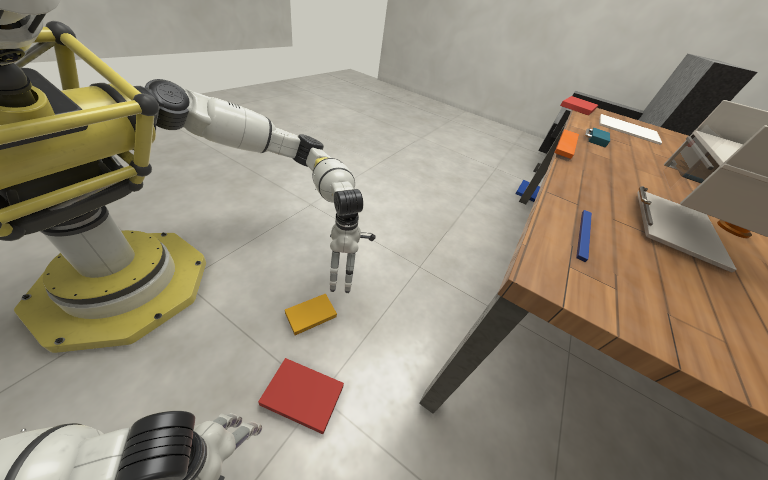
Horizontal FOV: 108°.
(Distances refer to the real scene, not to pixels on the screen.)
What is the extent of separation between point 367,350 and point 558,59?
141.63 inches

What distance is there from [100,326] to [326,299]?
80.8cm

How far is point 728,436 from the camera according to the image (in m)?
1.13

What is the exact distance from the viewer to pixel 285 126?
2.54 metres

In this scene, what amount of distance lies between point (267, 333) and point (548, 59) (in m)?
3.78

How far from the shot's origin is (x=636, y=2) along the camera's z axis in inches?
99.12

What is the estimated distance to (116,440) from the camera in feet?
1.31

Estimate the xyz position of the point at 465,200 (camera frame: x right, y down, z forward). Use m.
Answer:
(0.620, -0.300, 2.118)

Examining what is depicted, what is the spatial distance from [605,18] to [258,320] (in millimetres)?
3911

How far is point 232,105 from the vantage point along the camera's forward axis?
3.365 ft

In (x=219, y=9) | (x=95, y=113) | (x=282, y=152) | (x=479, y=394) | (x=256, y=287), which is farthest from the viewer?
(x=219, y=9)

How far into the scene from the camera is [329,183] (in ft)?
3.28

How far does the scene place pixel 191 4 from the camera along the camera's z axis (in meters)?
3.44

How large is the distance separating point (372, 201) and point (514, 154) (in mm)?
1885

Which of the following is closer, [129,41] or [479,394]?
[479,394]

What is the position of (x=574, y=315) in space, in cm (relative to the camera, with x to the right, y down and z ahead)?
(33.3, 13.2, 48.7)

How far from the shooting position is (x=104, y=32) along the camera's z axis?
116.21 inches

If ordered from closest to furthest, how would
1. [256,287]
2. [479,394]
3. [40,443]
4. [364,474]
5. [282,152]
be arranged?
[40,443]
[364,474]
[479,394]
[282,152]
[256,287]

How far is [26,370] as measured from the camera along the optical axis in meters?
0.92

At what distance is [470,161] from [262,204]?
1.89 metres

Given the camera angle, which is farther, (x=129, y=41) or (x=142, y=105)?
(x=129, y=41)

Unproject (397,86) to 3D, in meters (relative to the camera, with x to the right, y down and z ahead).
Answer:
(0.198, -2.254, 4.089)

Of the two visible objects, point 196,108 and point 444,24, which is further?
point 444,24
